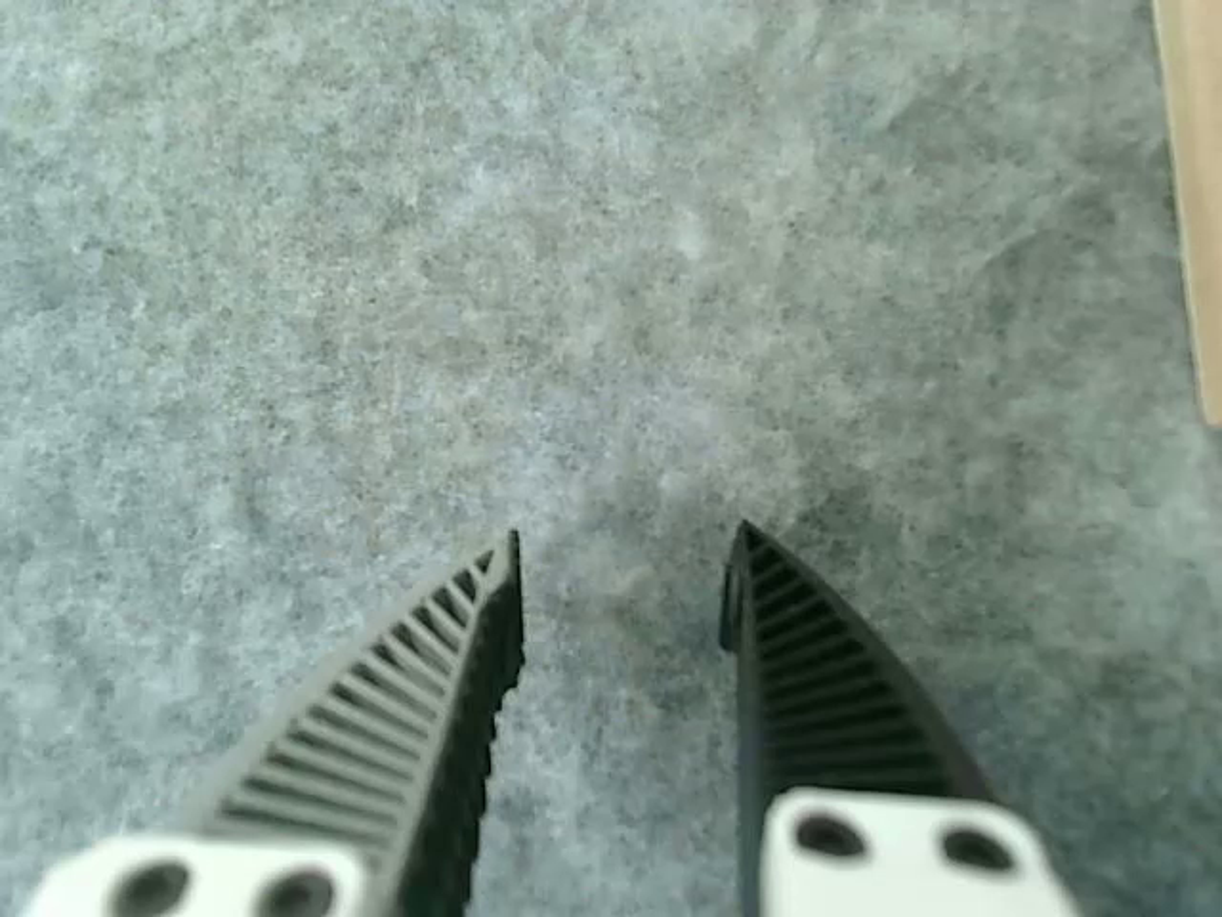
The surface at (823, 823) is 5.4cm above the table.
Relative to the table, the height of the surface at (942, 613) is 0.0cm.
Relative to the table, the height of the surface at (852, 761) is 4.3cm.
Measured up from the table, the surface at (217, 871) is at 6.4cm.
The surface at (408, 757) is 4.8cm above the table.
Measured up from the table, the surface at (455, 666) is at 3.7cm.
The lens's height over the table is 13.3cm.
